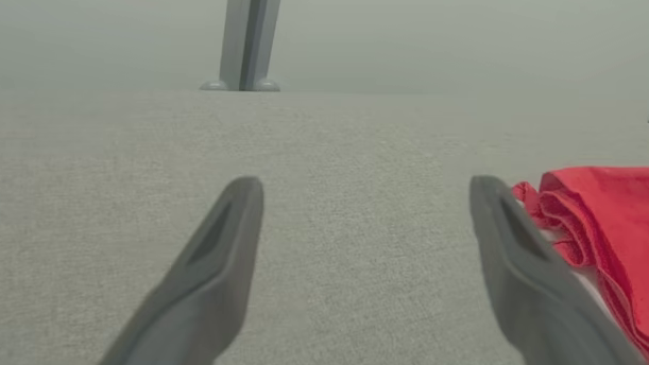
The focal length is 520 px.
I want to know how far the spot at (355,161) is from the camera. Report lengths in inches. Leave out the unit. 14.1
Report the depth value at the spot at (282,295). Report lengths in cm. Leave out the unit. 24.9
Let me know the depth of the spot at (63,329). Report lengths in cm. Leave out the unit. 21.7
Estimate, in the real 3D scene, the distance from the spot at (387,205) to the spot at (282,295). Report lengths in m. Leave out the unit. 0.098
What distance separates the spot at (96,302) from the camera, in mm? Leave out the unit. 228
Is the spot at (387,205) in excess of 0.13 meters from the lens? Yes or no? Yes
